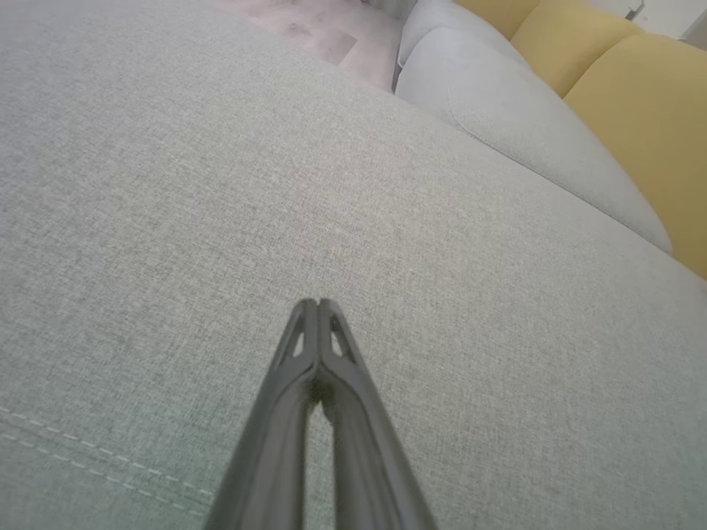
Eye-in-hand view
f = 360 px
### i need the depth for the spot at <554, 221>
35.4 cm

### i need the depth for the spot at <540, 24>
207.8 cm

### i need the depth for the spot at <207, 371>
13.8 cm

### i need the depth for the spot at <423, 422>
16.6 cm

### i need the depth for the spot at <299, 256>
18.7 cm

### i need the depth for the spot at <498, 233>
28.5 cm

